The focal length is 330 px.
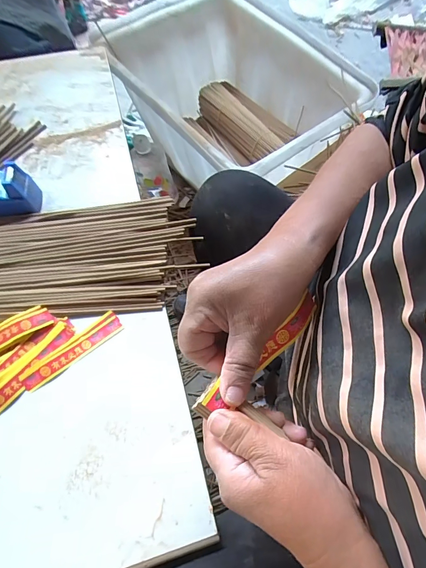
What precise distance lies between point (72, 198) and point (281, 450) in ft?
1.546

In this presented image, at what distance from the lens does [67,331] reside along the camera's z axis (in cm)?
41.9

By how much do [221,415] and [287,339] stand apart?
72 millimetres

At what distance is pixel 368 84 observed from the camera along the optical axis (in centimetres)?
79.5

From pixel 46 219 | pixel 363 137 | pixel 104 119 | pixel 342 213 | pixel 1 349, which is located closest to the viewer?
pixel 342 213

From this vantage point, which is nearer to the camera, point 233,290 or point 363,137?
point 233,290

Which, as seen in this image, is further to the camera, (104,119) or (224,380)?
(104,119)

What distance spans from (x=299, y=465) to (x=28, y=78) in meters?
0.745

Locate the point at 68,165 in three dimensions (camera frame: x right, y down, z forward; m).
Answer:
(-0.202, -0.162, 0.564)

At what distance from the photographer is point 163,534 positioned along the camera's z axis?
299 millimetres

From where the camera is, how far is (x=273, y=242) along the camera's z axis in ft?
0.756

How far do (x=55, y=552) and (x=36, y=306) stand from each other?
10.27 inches

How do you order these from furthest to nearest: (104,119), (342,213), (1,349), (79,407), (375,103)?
(375,103) > (104,119) > (1,349) > (79,407) > (342,213)

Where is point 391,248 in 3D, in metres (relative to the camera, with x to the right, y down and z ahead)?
(0.102, -0.019, 0.181)

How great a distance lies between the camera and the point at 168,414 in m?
0.355

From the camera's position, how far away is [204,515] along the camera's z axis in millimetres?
303

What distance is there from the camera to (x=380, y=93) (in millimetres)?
760

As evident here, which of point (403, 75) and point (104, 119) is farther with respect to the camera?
point (403, 75)

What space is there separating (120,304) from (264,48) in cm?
88.2

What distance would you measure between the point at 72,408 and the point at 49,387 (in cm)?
3.8

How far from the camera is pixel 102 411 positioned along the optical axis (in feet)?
1.200

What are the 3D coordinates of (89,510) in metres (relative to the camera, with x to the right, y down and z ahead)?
(-0.120, 0.227, 0.322)

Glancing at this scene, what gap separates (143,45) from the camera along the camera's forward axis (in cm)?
99.0
